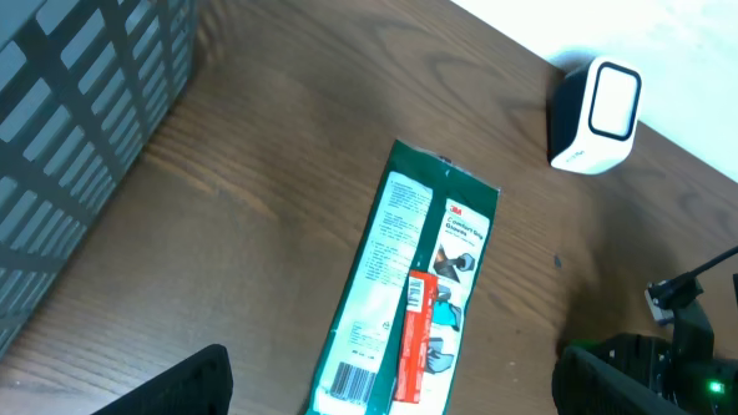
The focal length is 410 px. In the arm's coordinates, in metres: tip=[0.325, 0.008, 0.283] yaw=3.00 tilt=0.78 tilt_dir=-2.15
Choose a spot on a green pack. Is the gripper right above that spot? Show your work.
Green pack: at (431, 212)
Going straight down, the gripper lands at: (260, 332)
Error right in the image ≈ 0.164 m
Error up in the image ≈ 0.124 m
Image right, in the arm's axes = (cos(yaw), sin(yaw)) = (cos(3.00), sin(3.00)) = (-0.990, 0.141)
Image up, in the arm's axes = (-sin(yaw), cos(yaw)) = (-0.141, -0.990)
Move = error right × image right + error up × image up = 0.164 × (-0.990, 0.141) + 0.124 × (-0.141, -0.990) = (-0.180, -0.100) m
Target = tip + move = (0.325, 0.008) + (-0.180, -0.100) = (0.145, -0.092) m
Distance to move = √((-0.180)² + (-0.100)²) = 0.206 m
Lined up (within 0.02 m)? 0.206 ≥ 0.02, so no
